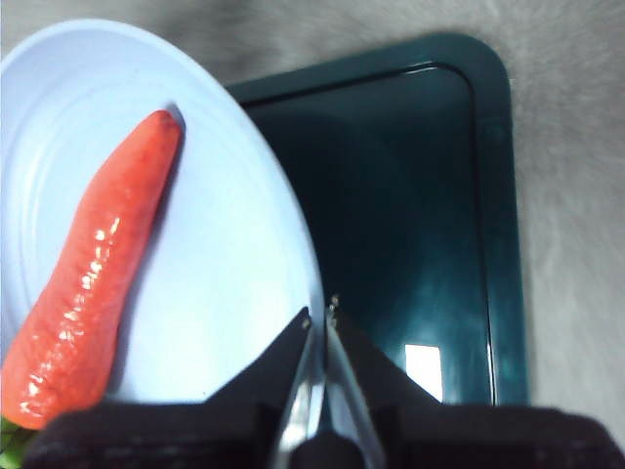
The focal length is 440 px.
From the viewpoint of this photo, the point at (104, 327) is 188 mm away.
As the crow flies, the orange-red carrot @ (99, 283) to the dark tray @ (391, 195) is 124 mm.
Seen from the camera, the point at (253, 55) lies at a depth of 206 mm.
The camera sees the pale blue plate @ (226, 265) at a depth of 169 mm.
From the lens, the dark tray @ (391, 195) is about 182 mm away.
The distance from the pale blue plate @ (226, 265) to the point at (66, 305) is 70 mm.
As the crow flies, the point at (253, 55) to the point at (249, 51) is 3 mm.
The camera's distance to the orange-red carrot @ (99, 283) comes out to 178 mm.
